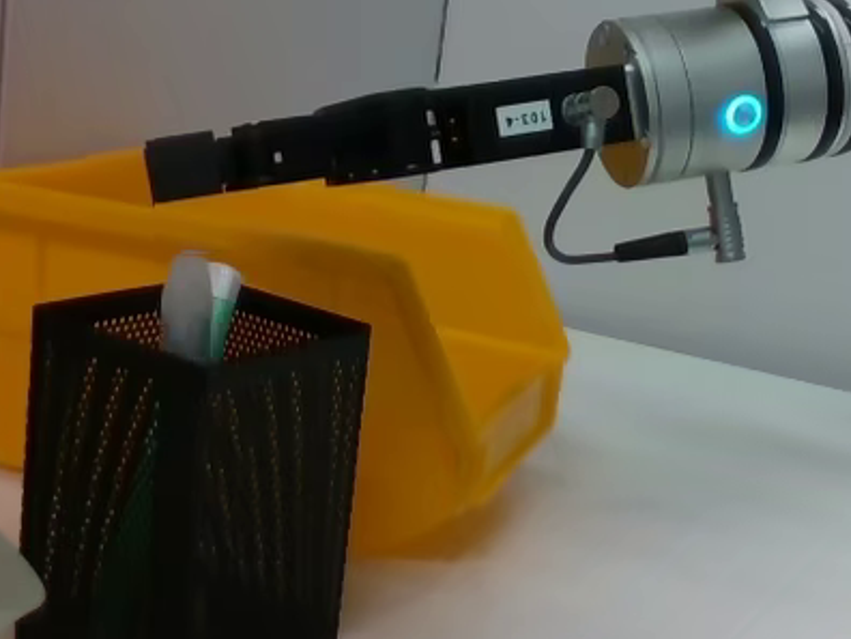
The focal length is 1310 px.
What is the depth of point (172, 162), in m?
0.41
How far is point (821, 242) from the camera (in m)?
0.85
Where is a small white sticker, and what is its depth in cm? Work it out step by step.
Pixel: (525, 110)
Edges: (496, 123), (552, 114)
Size in the image = sqrt((552 - 496)^2 + (123 - 114)^2) = 57 px
Physical size: about 1.7 cm
Distance from the camera = focal length * physical size / size in the image = 1310 * 1.7 / 57 = 39.1 cm
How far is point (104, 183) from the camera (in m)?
0.58
